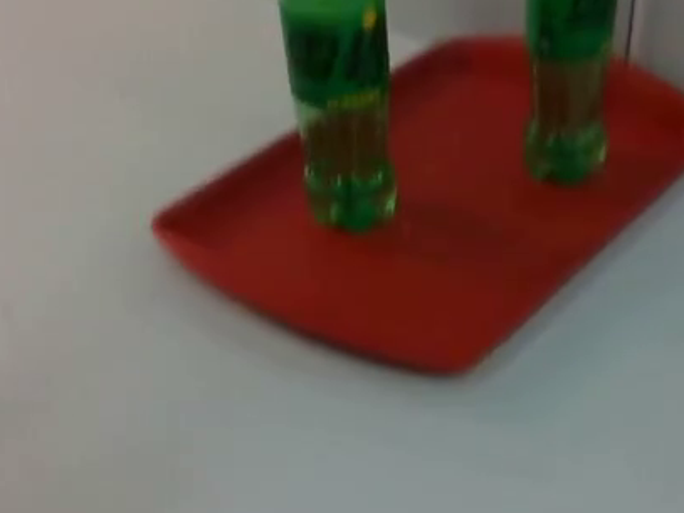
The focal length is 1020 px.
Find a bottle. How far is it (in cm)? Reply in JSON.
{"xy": [331, 7], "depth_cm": 57.5}
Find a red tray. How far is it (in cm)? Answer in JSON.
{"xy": [424, 293], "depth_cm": 63.8}
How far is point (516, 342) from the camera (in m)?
0.608
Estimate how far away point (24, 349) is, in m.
0.614
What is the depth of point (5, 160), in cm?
76.8
